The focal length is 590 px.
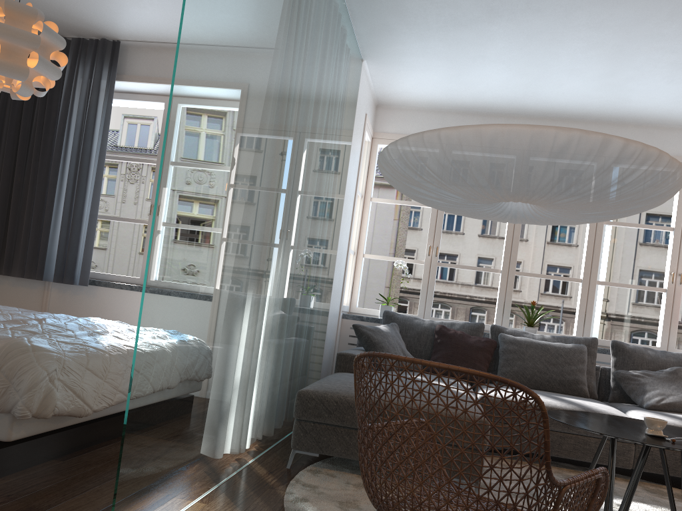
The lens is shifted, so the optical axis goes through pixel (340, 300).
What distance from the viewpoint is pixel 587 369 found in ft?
14.6

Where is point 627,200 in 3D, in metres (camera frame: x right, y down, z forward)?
(1.28, -0.44, 2.63)

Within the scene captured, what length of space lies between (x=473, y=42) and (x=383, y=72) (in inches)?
35.8

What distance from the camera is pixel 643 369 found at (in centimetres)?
438

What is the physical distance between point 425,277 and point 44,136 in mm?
3451

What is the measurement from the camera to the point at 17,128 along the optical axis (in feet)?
16.1

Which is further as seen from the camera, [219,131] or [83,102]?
[83,102]

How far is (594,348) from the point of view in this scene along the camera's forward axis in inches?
179

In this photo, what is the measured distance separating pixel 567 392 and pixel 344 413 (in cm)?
213

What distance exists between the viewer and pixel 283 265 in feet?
10.3

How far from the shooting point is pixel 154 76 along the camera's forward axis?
4.88 metres

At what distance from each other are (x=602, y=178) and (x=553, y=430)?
185 centimetres

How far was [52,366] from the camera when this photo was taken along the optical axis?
7.65 feet

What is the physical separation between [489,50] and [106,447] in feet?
11.7

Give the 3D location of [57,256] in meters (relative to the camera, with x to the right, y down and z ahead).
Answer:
(-2.29, -0.35, 4.76)

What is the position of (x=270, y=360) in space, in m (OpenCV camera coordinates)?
(-0.37, 0.32, 3.12)

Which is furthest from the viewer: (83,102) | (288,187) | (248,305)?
(83,102)

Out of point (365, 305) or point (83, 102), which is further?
point (365, 305)

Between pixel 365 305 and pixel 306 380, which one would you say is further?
pixel 365 305

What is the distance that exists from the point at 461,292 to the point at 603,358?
5627 cm

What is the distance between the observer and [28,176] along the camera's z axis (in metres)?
4.88

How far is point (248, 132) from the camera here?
2.38 meters

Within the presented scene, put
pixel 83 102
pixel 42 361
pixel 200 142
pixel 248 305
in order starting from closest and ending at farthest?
pixel 200 142
pixel 42 361
pixel 248 305
pixel 83 102
